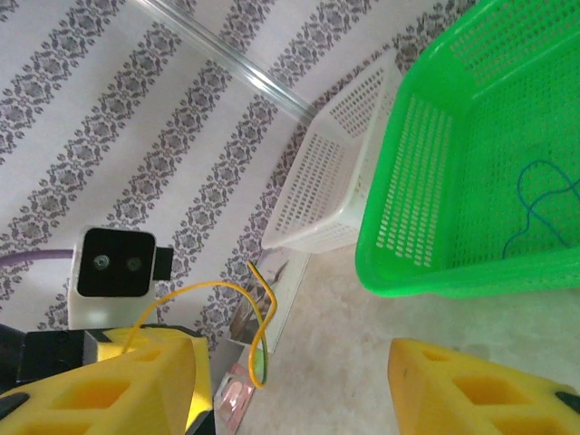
The photo places the surface at (450,244) at a depth of 40 cm.
Looking through the camera, the surface at (312,299) is about 61 cm away.
The Euclidean distance from the surface at (9,233) to the surface at (450,244) measures 75 cm.
The camera is separated from the surface at (327,173) by 75 cm.
Between the surface at (312,55) and the surface at (145,239), the distance is 65 cm.
The surface at (312,55) sits 74 cm from the camera.
